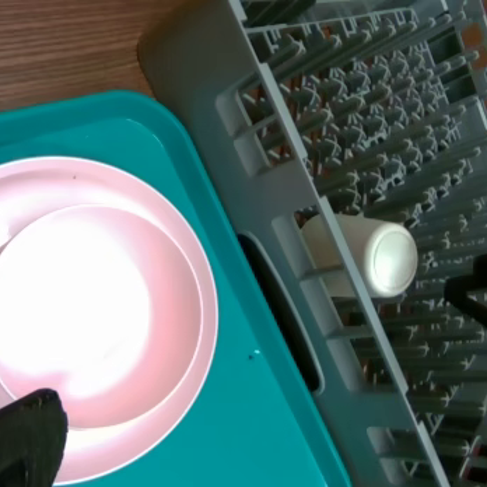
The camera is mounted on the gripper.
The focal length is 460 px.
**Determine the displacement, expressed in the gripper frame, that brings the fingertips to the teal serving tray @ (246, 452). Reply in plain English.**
Looks like 2.8 cm to the left, 21.9 cm down and 17.5 cm forward.

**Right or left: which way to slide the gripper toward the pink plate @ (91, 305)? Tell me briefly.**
Confirmed: left.

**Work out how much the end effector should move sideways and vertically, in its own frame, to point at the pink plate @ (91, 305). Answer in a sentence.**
To center the pink plate @ (91, 305) on the tool axis, the gripper moves 12.0 cm to the left and 8.2 cm down.

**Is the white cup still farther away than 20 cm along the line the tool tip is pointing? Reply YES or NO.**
YES

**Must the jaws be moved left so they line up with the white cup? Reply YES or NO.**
NO

